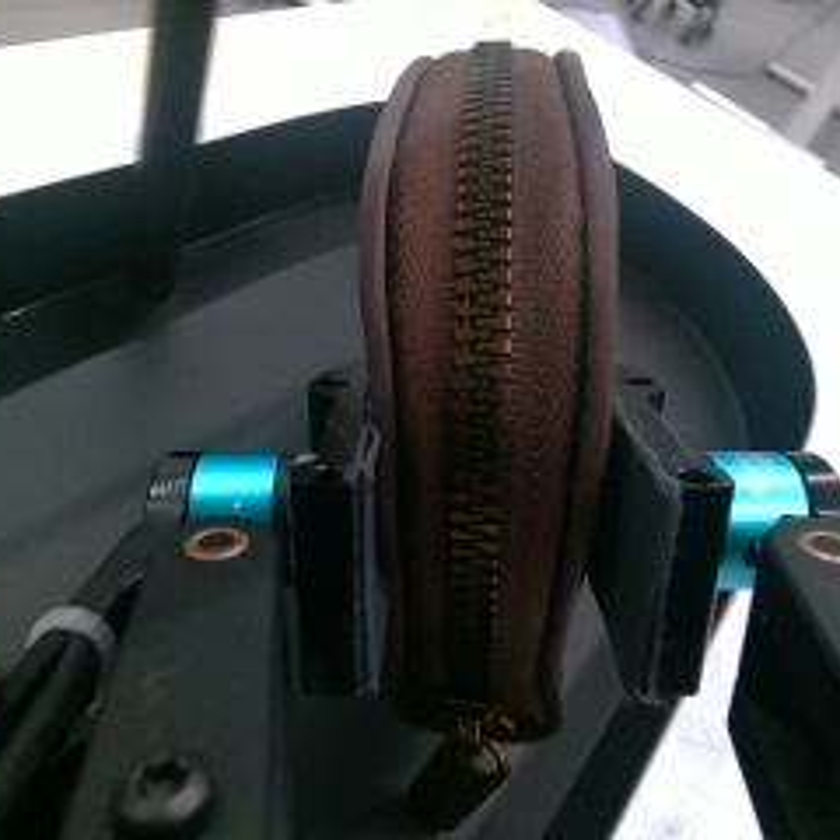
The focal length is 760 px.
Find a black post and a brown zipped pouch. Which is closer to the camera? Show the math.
Black post: at (169, 141), depth: about 15.7 cm
Brown zipped pouch: at (488, 316), depth: about 8.0 cm
Depths: 8.0 < 15.7
Closer: brown zipped pouch
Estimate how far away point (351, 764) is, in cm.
12.8
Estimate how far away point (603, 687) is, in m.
0.150
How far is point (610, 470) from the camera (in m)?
0.088
